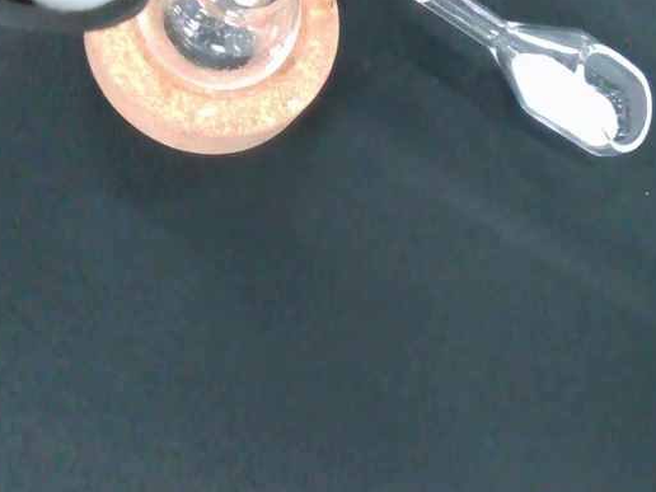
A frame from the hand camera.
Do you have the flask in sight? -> yes
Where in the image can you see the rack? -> I can't spot any rack.
